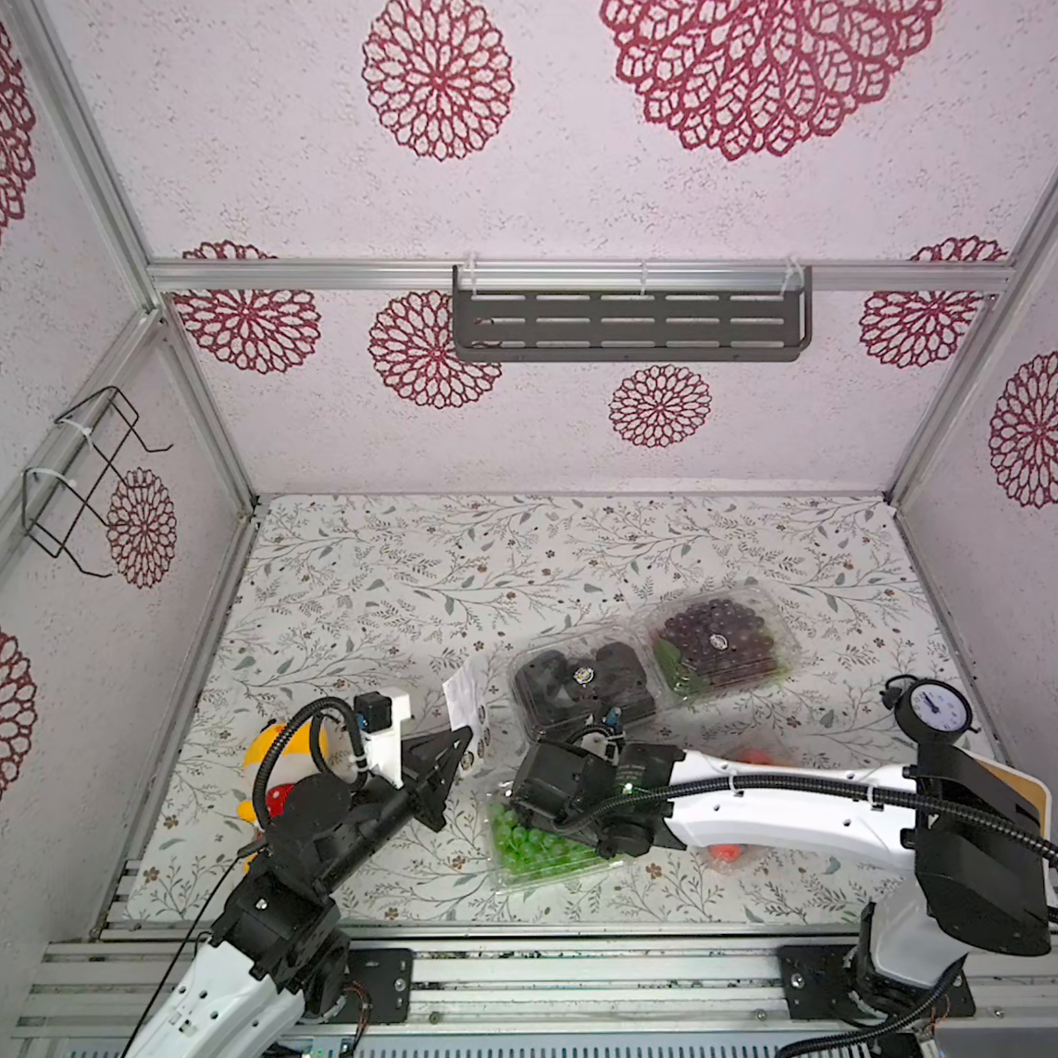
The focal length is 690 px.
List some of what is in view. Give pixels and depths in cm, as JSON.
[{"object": "black alarm clock", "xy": [930, 713], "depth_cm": 94.2}, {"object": "purple grape clamshell box", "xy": [710, 647], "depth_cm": 94.3}]
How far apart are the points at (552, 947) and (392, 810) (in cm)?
27.9
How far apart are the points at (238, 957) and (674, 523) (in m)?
0.890
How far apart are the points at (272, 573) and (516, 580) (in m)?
0.402
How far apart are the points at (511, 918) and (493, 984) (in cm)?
6.8
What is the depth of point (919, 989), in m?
0.624
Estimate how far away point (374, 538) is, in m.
1.180
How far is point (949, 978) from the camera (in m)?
0.604
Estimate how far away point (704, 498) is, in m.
1.241
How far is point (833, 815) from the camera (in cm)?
47.6
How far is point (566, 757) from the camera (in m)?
0.622
